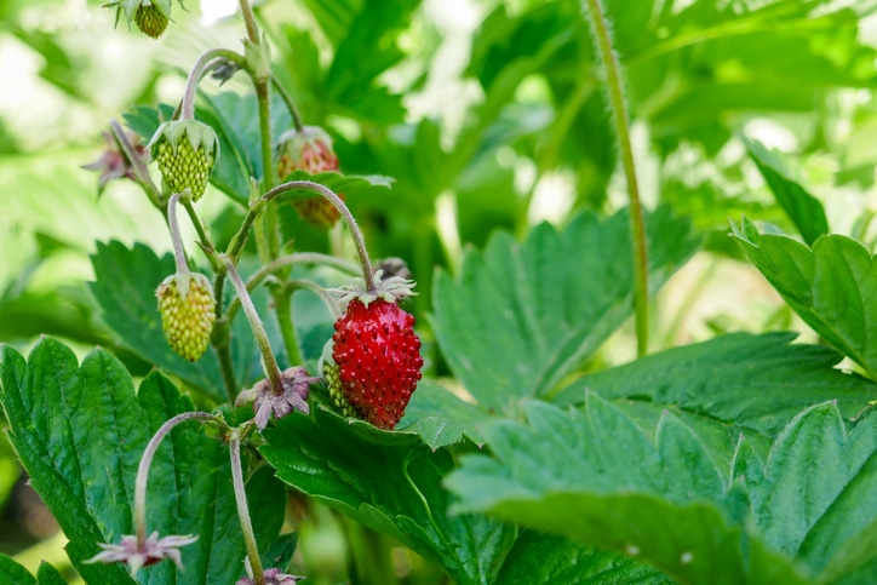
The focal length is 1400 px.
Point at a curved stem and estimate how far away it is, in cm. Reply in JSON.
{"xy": [257, 330], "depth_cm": 16.8}
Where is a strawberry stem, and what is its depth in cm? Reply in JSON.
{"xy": [148, 464], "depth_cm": 15.6}
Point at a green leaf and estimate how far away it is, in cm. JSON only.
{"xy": [544, 302], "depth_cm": 23.6}
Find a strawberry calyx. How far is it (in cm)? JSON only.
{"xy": [378, 292], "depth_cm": 17.4}
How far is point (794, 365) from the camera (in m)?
0.20
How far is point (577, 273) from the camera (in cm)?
23.7
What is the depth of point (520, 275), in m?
0.24
